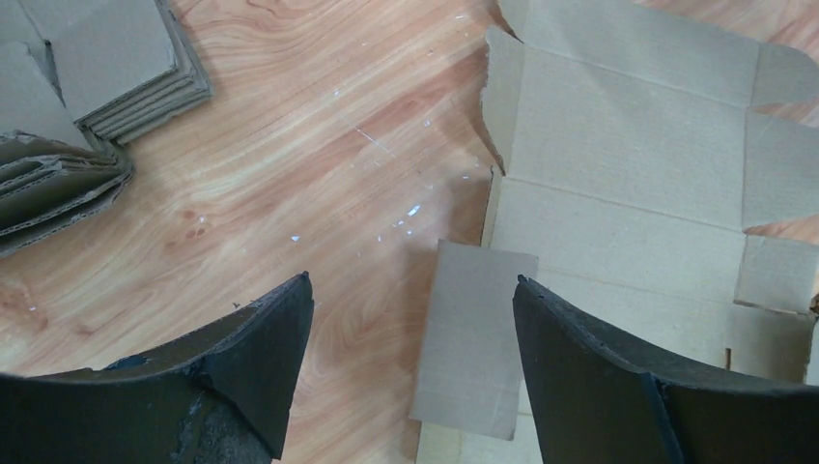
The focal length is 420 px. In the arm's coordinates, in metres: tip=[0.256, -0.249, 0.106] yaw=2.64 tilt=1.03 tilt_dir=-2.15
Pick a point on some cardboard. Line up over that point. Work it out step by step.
Cardboard: pixel (470, 374)
Going straight down, the gripper lands at: (389, 287)
Offset right in the image ~ 0.036 m
Offset up in the image ~ -0.041 m
Image right, in the arm's axes = (cos(yaw), sin(yaw)) = (cos(2.64), sin(2.64)) = (-0.877, 0.481)
Image up, in the arm's axes = (-sin(yaw), cos(yaw)) = (-0.481, -0.877)
Move = offset right * image right + offset up * image up = 0.036 * (-0.877, 0.481) + (-0.041) * (-0.481, -0.877) = (-0.012, 0.053) m
Target = tip + move = (0.256, -0.249) + (-0.012, 0.053) = (0.244, -0.196) m
Distance to move = sqrt((-0.012)**2 + 0.053**2) = 0.054 m
Lined up already (within 0.02 m)? 0.054 >= 0.02, so no
